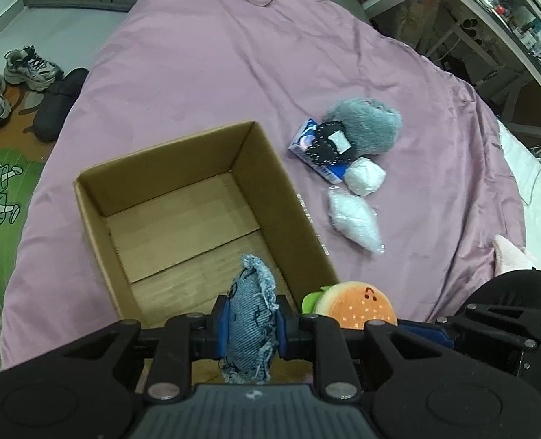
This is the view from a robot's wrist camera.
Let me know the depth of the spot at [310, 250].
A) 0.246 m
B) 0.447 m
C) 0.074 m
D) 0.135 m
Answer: A
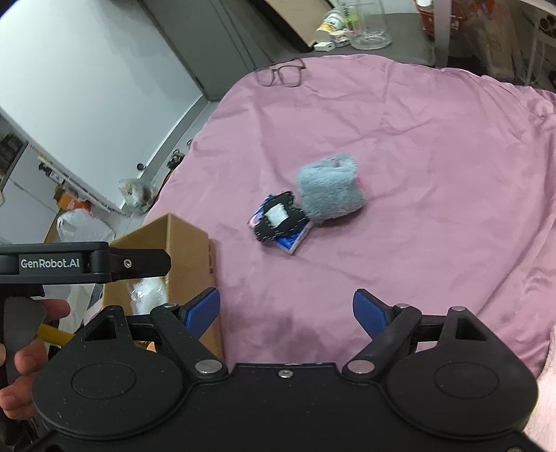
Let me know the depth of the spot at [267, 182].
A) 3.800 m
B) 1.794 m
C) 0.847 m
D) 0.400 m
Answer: D
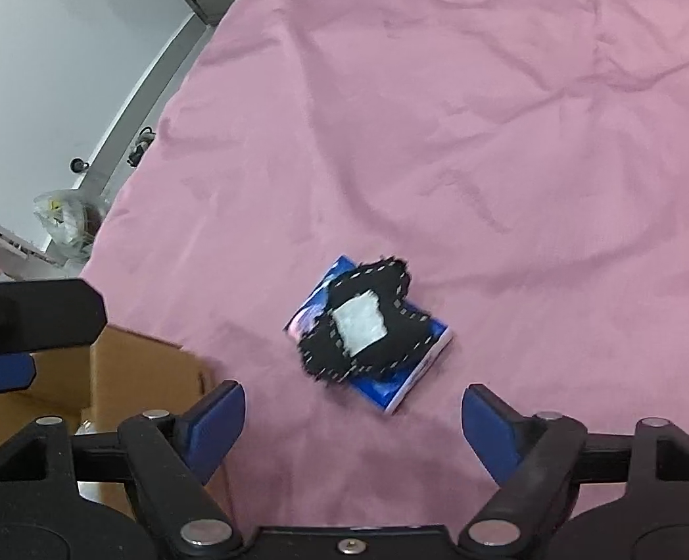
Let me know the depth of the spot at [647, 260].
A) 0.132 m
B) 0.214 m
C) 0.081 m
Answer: B
